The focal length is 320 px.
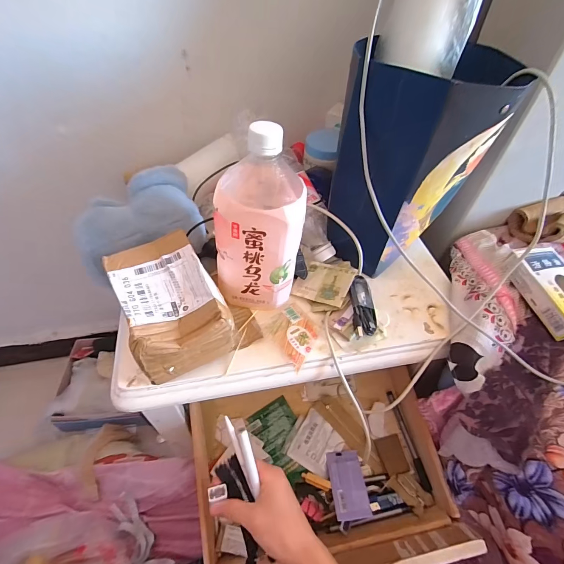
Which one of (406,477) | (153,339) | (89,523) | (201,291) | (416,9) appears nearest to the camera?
(153,339)

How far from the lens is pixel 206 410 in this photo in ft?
1.683

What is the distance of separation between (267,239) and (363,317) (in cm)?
15.3

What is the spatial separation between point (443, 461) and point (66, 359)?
84.0 centimetres

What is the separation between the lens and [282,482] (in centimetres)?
36.1

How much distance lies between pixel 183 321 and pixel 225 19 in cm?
41.7

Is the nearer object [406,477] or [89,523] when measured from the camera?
[406,477]

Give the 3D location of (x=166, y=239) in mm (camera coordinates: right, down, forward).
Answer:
(-128, -47, 359)

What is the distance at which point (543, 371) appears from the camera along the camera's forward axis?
37.3cm

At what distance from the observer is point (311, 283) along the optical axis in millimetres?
427

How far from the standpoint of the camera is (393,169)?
35.0 cm

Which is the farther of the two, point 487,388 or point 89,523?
point 89,523

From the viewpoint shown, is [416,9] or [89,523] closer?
[416,9]

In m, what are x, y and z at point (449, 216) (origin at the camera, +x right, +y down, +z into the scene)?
(0.277, -0.109, 0.535)

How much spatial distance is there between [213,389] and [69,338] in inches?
25.64

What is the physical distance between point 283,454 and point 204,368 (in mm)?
246

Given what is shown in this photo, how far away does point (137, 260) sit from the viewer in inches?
13.61

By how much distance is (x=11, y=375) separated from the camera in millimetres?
776

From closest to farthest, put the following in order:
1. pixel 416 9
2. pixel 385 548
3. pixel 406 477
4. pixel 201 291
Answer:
pixel 201 291 → pixel 416 9 → pixel 385 548 → pixel 406 477

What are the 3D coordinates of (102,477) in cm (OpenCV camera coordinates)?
(-33.8, 37.0, 61.0)

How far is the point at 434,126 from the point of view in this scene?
0.308 meters

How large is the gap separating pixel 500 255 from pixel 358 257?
7.97 inches

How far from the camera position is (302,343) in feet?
1.231
